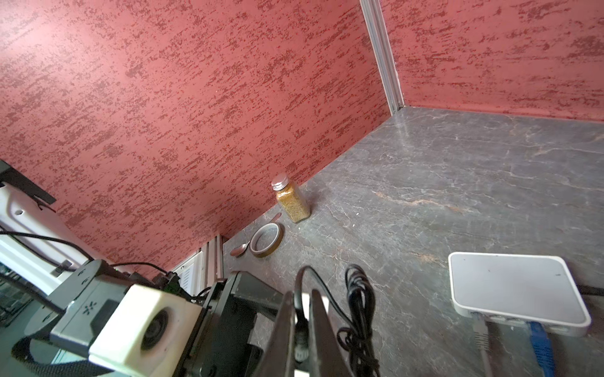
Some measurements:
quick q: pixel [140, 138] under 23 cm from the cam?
Nope.
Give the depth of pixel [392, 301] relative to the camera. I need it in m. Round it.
I'd estimate 0.30 m.
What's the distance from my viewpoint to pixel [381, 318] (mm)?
Roughly 293 mm.
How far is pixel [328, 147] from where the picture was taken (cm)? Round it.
It's 72 cm away.
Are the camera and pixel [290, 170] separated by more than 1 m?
Nope.
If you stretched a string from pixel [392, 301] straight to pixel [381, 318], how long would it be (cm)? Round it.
3 cm
